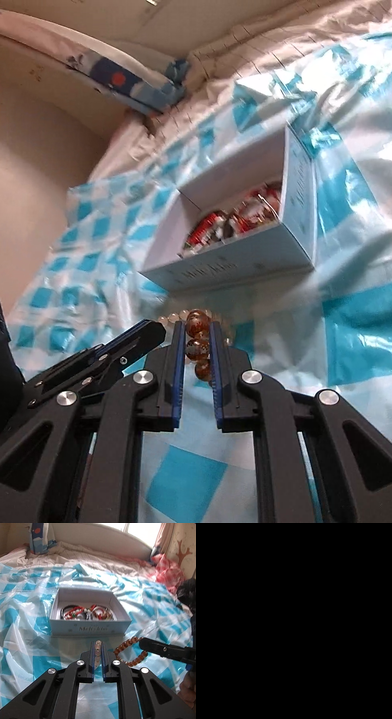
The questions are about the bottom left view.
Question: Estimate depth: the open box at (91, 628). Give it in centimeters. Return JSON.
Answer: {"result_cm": 19.1}

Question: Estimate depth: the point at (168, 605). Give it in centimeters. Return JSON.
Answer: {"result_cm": 44.1}

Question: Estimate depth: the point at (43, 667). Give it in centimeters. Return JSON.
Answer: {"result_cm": 13.0}

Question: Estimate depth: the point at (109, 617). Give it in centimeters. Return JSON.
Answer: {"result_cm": 24.9}

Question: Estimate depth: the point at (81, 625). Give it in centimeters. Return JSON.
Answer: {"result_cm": 17.7}

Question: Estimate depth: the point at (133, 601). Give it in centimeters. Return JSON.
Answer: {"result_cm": 33.3}

